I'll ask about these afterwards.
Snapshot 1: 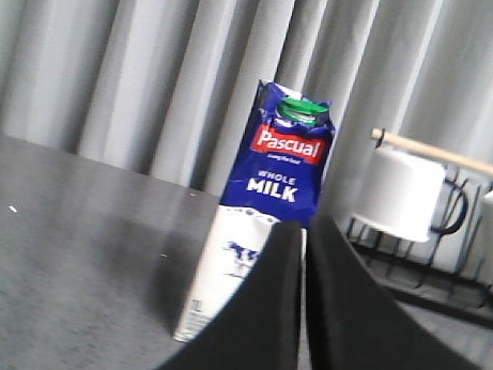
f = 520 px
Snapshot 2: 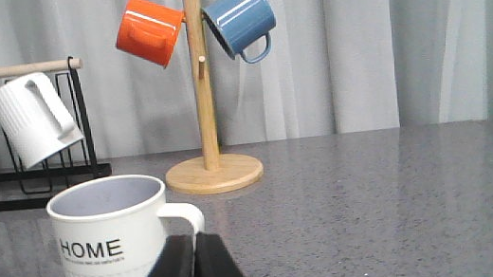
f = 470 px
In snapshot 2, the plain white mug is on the left.
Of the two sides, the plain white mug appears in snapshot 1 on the right.
